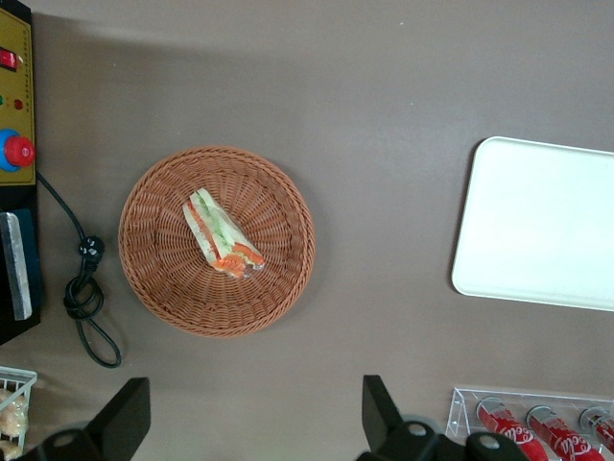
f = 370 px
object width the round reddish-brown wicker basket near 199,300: 11 inches
